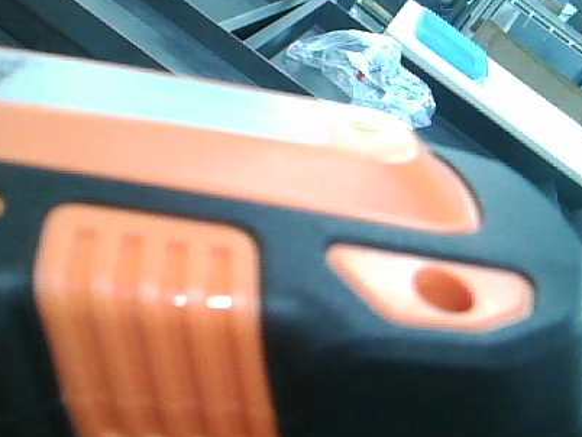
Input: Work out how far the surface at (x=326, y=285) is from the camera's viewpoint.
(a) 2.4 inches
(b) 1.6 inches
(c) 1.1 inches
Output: (a) 2.4 inches
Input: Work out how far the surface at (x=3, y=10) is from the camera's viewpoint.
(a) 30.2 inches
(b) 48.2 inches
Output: (a) 30.2 inches
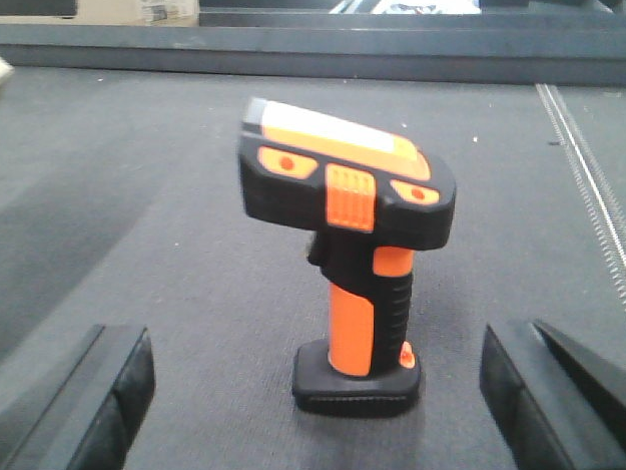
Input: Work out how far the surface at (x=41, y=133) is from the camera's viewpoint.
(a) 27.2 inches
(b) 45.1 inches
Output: (a) 27.2 inches
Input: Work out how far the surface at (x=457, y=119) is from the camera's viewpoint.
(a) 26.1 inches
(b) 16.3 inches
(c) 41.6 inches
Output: (a) 26.1 inches
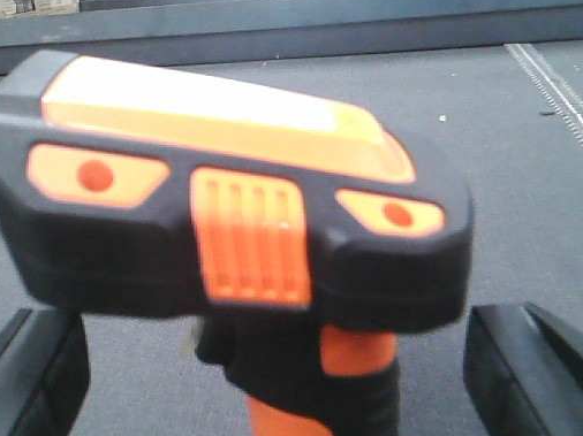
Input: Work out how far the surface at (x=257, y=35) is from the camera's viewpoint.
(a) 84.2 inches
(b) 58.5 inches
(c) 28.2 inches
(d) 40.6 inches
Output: (c) 28.2 inches
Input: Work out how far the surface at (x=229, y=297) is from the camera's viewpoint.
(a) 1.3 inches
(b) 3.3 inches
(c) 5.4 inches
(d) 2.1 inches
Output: (b) 3.3 inches
